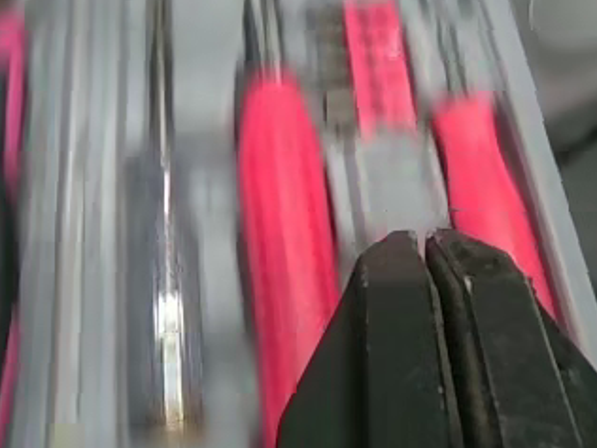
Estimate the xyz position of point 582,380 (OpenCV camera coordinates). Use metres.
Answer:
(0.025, 0.014, 0.065)

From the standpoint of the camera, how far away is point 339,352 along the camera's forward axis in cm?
7.1

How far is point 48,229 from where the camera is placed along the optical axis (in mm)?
172

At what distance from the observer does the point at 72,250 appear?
0.170 metres

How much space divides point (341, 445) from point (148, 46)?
160 millimetres

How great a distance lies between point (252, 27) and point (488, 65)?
0.226 feet

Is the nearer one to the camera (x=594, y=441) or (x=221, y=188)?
(x=594, y=441)

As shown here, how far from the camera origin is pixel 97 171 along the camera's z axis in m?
0.180

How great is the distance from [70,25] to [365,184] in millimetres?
88

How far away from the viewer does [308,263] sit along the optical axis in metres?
0.175

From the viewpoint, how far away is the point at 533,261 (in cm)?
17.8

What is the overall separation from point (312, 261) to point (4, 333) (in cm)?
6.7

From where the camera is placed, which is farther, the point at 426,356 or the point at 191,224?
the point at 191,224

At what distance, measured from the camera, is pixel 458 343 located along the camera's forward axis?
69 millimetres

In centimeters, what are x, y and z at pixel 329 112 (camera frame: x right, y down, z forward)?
(0.8, -3.0, 19.9)

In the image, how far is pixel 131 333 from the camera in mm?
171

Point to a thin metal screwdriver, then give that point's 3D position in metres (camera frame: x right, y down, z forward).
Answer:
[165,354], at (-0.030, 0.029, 0.171)

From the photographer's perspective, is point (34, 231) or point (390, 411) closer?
point (390, 411)
